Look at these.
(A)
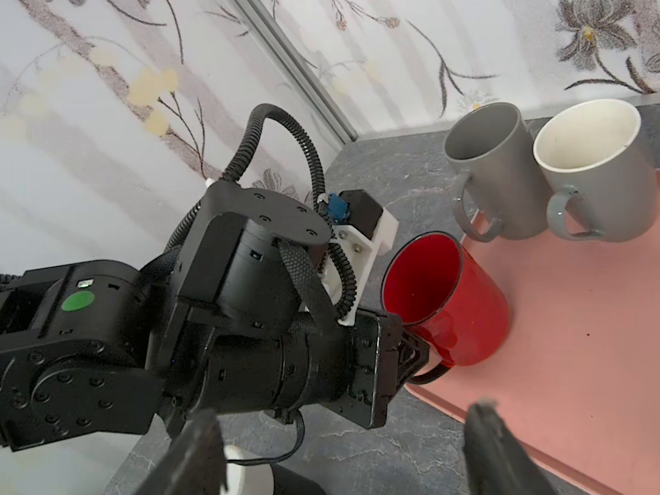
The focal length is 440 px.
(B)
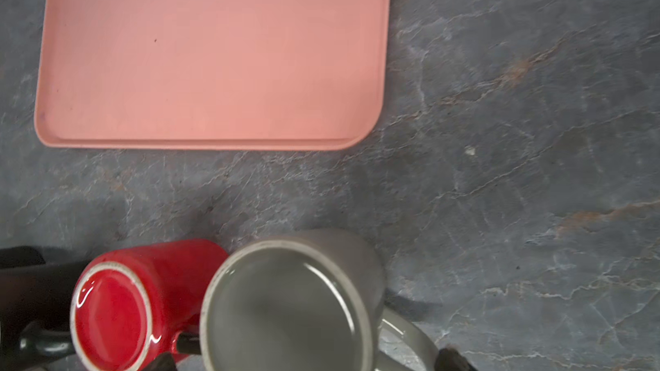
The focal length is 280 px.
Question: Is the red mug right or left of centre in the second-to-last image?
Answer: right

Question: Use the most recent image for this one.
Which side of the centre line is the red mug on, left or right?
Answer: left

